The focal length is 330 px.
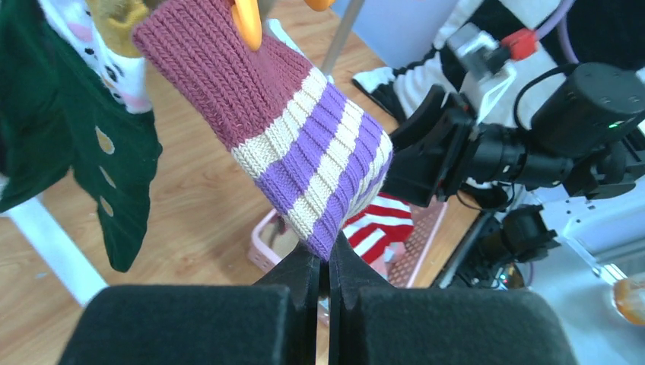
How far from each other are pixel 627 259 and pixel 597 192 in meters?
0.671

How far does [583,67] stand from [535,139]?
0.214 feet

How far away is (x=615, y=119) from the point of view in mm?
245

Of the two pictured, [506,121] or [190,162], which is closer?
[190,162]

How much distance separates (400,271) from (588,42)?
17.84 inches

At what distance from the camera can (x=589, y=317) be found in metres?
0.697

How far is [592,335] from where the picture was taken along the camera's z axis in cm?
67.1

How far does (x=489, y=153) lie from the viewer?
30.4 centimetres

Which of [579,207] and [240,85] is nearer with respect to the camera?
[240,85]

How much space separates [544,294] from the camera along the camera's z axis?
67.8 centimetres

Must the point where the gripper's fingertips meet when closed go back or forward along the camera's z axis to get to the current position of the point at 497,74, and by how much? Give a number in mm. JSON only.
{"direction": "forward", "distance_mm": 120}

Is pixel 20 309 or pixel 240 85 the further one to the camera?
pixel 20 309

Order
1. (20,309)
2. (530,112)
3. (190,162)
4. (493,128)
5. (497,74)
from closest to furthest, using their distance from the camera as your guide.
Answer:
(497,74), (493,128), (20,309), (190,162), (530,112)

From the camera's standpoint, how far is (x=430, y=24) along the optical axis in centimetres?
77.3

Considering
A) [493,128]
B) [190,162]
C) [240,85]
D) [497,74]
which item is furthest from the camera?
[190,162]

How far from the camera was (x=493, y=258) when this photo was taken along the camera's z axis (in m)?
0.623

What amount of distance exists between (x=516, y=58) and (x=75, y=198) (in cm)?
50.9

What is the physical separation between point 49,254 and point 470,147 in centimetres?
45.4

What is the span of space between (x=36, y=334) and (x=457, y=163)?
45.4cm

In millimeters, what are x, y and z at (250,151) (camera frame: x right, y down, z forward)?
(-21, -9, 89)

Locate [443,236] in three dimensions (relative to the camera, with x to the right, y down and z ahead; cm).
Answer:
(22.4, 10.0, 64.0)

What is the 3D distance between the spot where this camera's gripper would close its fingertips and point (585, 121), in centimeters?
23.8

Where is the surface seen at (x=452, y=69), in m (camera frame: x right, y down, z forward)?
(0.245, -0.230, 0.646)

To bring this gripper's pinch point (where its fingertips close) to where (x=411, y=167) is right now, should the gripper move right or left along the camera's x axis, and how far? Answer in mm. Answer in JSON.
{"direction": "right", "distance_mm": 80}

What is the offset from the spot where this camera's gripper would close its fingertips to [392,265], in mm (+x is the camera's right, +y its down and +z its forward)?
(96, 101, 342)

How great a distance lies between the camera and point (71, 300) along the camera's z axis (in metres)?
0.358

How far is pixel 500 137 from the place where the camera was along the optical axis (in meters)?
0.305
